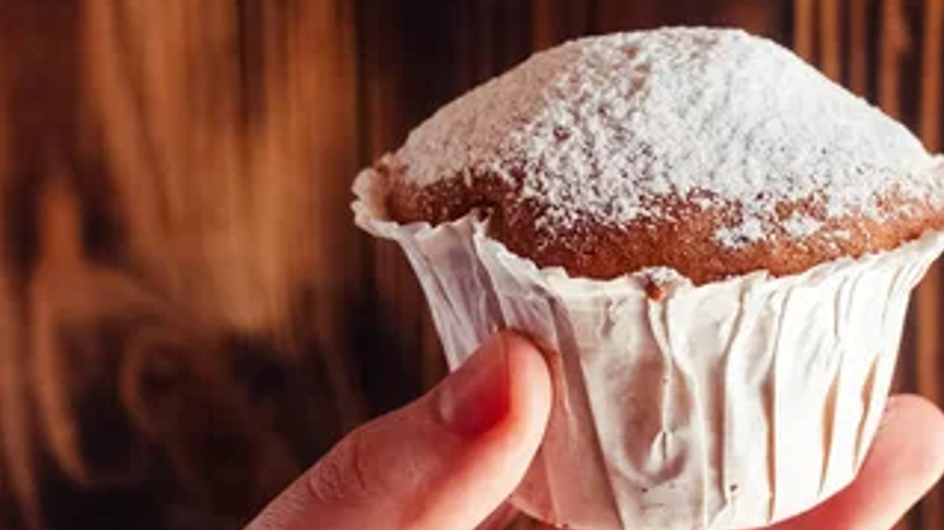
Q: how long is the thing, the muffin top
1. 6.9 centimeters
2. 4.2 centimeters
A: 1
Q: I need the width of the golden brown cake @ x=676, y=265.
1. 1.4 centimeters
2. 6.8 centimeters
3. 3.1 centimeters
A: 2
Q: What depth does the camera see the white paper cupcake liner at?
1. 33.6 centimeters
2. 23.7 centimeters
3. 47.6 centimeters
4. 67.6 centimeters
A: 2
